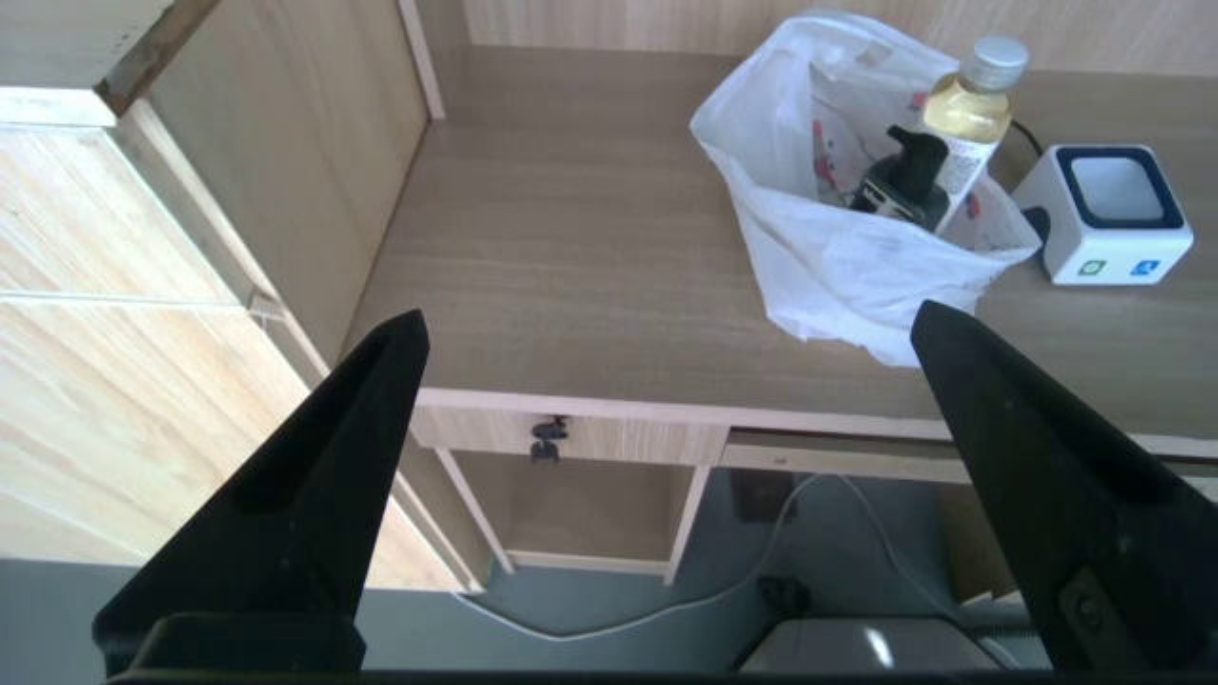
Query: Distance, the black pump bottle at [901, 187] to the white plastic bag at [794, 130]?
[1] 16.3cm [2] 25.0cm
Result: 1
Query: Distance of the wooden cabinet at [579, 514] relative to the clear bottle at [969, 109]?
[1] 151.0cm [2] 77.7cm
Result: 2
